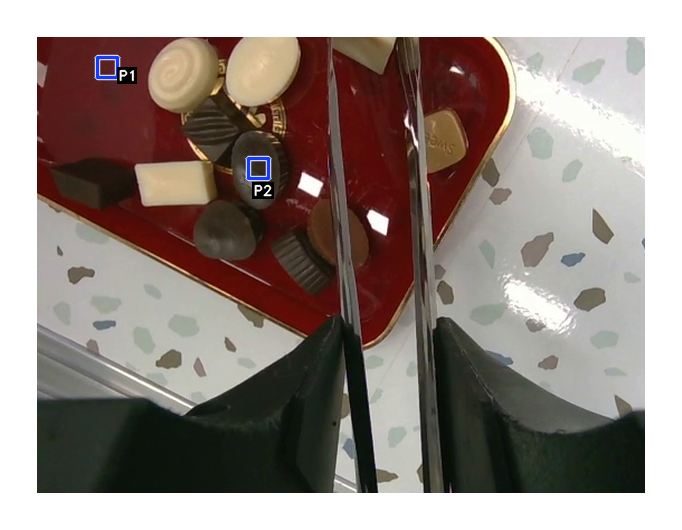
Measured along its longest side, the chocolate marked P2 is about 4 cm.
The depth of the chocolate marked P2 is 21 cm.
